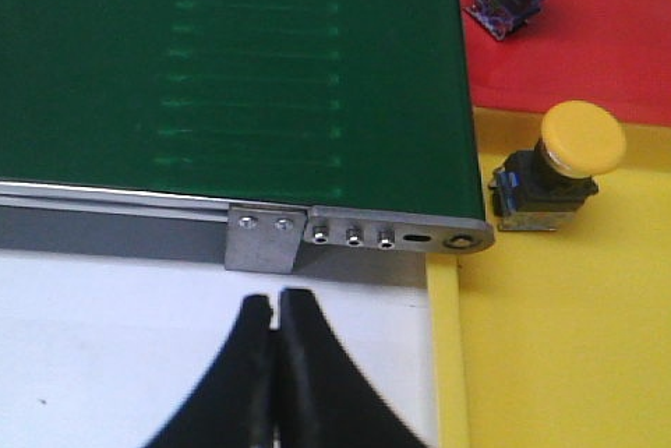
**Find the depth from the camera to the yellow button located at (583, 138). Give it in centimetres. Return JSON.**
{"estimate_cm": 30.5}

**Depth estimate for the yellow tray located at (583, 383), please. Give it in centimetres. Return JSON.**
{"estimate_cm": 32.6}

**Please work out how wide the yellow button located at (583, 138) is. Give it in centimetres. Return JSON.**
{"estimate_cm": 3.7}

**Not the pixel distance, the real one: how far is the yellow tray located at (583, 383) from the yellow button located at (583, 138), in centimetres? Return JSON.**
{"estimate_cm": 11.7}

